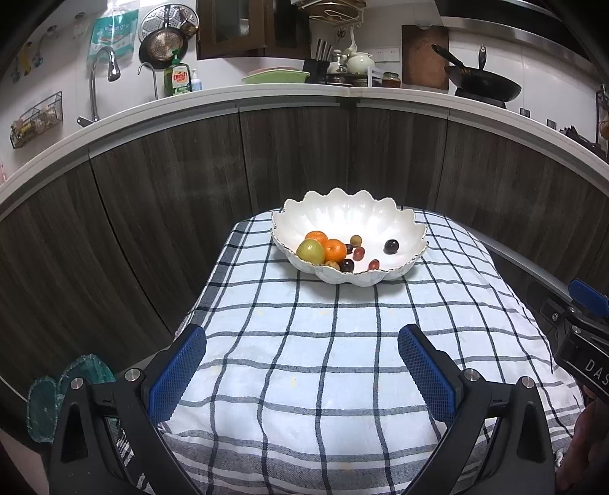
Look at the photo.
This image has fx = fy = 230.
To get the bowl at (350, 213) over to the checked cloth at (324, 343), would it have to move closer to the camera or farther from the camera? Closer
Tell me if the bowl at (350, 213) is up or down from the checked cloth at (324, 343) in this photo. Up
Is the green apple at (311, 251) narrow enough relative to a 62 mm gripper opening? Yes
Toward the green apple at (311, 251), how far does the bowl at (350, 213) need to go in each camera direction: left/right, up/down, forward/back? 95 mm left, 90 mm down, 152 mm back
